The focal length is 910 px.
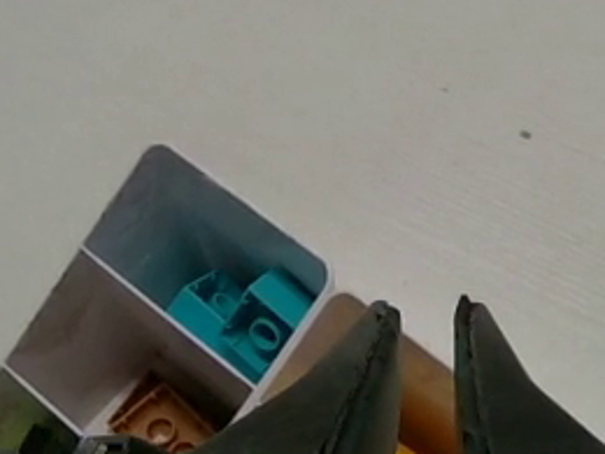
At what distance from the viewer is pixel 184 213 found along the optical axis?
0.40 metres

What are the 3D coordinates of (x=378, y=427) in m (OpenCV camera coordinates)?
(0.010, 0.027, 0.122)

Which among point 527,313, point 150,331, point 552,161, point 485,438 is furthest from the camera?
point 552,161

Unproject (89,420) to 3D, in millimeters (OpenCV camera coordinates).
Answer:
(-97, 90, 450)

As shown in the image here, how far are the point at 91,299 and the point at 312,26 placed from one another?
242mm

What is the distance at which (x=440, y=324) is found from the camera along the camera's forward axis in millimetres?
458

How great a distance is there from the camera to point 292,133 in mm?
525

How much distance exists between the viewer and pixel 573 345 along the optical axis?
44.3 cm

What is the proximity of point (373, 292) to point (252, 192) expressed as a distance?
3.55 inches

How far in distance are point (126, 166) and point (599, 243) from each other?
0.859 feet

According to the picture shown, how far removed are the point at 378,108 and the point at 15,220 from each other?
0.20 metres

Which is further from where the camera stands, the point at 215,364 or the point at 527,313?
the point at 527,313

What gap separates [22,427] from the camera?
1.339ft

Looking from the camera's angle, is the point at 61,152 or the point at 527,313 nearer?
the point at 527,313

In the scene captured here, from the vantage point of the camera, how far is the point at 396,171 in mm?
505

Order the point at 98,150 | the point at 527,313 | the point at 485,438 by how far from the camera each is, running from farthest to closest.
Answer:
the point at 98,150, the point at 527,313, the point at 485,438

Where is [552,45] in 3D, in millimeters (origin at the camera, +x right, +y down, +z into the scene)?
(150, -110, 533)

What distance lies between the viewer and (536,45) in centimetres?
53.5

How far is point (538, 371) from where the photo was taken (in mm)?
439

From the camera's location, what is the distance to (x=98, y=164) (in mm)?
530

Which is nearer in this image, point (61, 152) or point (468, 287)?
point (468, 287)

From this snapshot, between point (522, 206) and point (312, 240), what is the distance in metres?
0.11

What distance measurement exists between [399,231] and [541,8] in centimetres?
17.8
